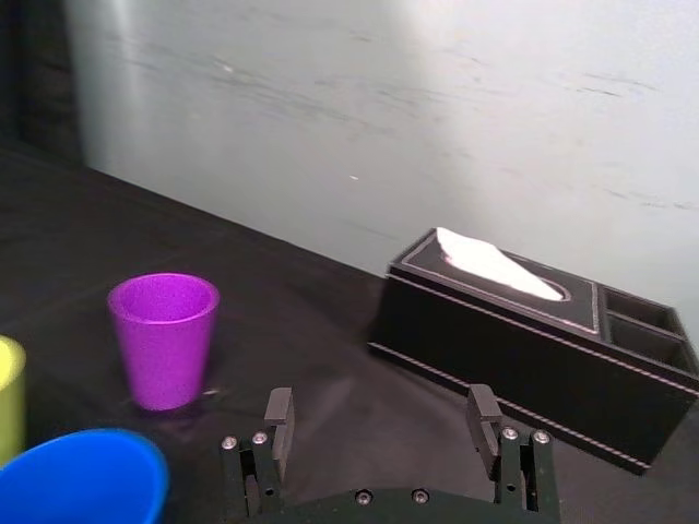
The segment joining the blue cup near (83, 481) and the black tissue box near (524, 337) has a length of 29.1 centimeters.
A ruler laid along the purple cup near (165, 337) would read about 9.7 centimeters.
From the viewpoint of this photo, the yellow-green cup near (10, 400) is 20.8 centimeters away.
